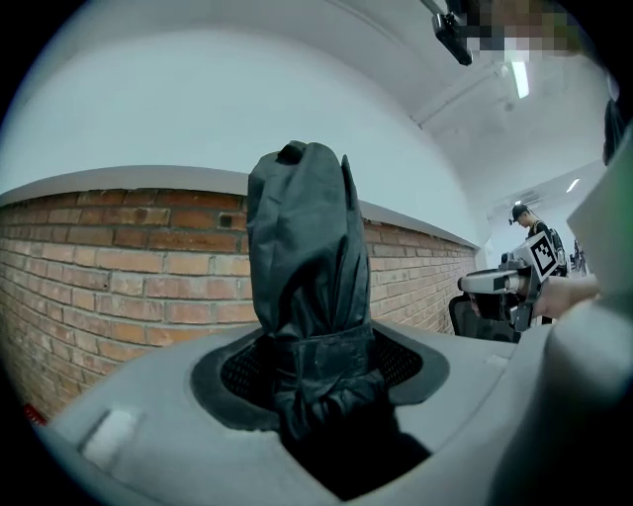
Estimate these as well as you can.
**Question:** Find the distance between the spot at [397, 199] and the camera. Tell me briefly.
**Answer:** Looks like 50.5 cm.

**Question:** How far is the spot at [444, 201] away from the umbrella at [306, 247]? Tell me briefly.
**Answer:** Close to 128.5 cm.

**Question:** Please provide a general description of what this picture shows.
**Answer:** A folded black umbrella rests on a dark mesh-patterned item on a pale surface beside a brick wall, with a person in a cap and a device bearing a square black-and-white marker visible to the right.

**Question:** Based on this photo, what's the distance between the spot at [397, 199] and the spot at [192, 228]? Answer in a sentence.
**Answer:** It comes to 66.0 cm.

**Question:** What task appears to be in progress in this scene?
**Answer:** Someone appears to be handling or collecting demonstrations with a folded umbrella using hand-held gripper equipment.

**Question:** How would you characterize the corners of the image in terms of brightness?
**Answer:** Dark, with heavy vignetting

**Question:** If I'm looking through this camera, how far away is the spot at [381, 197]? Tell me briefly.
**Answer:** Maybe 45.5 cm.

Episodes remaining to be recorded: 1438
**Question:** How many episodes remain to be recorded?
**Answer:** There are 1438 episodes remaining to be recorded.

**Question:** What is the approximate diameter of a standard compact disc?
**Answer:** About 12 centimetres

